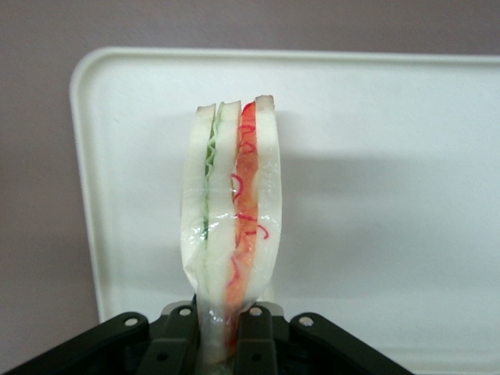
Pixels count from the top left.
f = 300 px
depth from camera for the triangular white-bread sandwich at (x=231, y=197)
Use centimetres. 13.9 centimetres
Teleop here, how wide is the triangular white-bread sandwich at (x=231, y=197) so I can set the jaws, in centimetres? 4.4 centimetres
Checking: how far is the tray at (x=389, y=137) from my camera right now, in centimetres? 22.7 centimetres
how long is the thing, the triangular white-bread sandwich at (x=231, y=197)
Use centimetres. 12.3 centimetres
